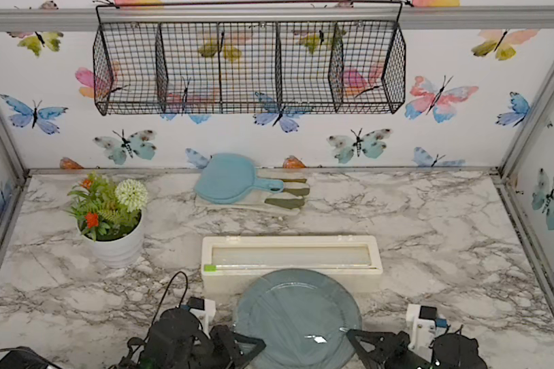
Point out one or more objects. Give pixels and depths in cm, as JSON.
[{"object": "white pot with plant", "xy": [109, 217], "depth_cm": 94.9}]
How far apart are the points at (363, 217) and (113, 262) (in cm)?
55.1
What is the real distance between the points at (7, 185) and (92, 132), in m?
0.249
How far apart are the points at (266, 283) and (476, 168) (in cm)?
66.3
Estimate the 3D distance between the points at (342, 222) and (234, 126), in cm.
32.9
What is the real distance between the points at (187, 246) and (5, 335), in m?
0.388
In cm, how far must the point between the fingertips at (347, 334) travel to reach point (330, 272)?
13.7
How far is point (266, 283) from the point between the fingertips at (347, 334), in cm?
17.1
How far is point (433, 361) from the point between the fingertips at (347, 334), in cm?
18.5
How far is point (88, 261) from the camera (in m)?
1.066
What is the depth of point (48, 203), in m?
1.175
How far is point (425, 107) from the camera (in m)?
1.138
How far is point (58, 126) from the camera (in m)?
1.175
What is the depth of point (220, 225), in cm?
113.4
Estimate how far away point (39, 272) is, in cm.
106.1
